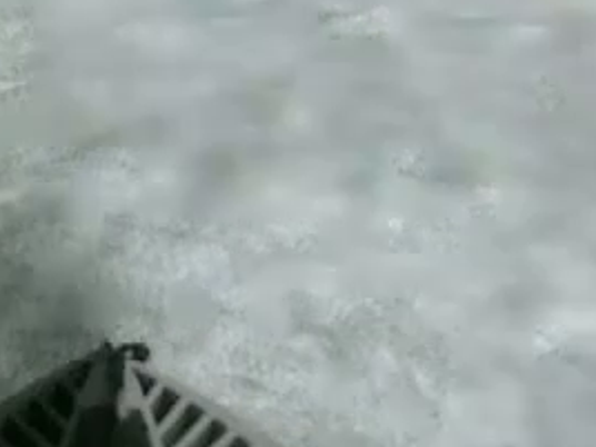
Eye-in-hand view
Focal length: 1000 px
viewer distance to the spot at pixel (x=445, y=274) = 0.138 m
estimated depth of the spot at pixel (x=34, y=283) = 0.134 m
the spot at pixel (x=501, y=214) z distance from camera = 0.138 m
the spot at pixel (x=225, y=321) depth = 0.135 m
distance camera to the spot at pixel (x=559, y=321) = 0.138 m
est. distance the spot at pixel (x=445, y=274) to the spot at pixel (x=559, y=321) = 0.016 m
